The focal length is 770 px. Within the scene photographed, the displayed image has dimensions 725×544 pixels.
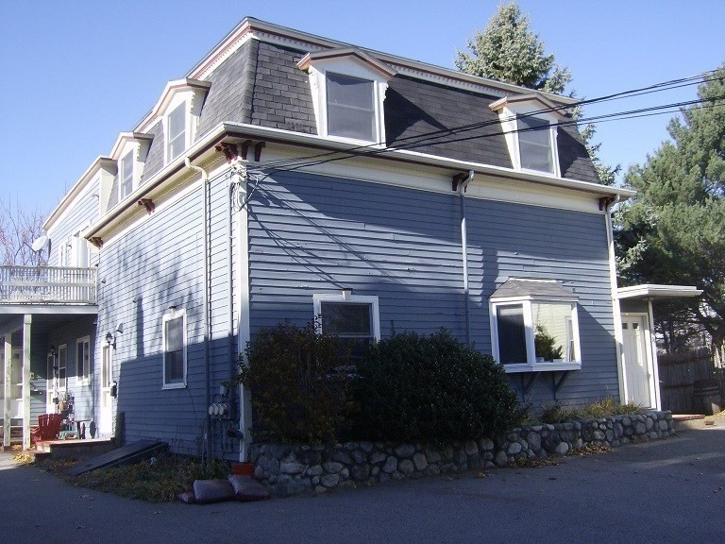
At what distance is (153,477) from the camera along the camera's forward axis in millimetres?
12084

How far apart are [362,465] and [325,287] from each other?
3.13 m

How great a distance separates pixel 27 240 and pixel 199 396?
29889 millimetres

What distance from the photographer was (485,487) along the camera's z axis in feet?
35.5

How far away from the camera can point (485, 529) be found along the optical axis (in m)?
8.24

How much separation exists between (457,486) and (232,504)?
3.15 meters

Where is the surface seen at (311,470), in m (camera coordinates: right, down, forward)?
(-0.73, 2.82, 10.96)

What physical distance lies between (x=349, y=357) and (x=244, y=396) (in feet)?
5.69

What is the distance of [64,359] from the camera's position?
73.1ft

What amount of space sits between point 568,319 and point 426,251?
3481 mm

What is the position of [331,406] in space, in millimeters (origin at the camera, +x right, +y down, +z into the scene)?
(-445, 1951, 11211)

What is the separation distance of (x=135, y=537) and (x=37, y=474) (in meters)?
6.92

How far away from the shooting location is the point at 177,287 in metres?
14.4

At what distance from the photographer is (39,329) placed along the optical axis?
74.5ft

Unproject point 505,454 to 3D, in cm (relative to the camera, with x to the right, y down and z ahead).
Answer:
(238, 304, 1285)

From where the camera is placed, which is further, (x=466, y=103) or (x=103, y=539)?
(x=466, y=103)

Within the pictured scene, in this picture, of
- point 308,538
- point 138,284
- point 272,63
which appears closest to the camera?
point 308,538

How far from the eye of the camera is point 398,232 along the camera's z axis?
46.4ft

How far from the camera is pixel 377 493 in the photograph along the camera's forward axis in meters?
10.6

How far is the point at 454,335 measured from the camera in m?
14.5

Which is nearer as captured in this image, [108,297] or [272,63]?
[272,63]

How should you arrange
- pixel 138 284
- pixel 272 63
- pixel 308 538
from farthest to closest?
1. pixel 138 284
2. pixel 272 63
3. pixel 308 538

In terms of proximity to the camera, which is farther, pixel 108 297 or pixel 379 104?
pixel 108 297
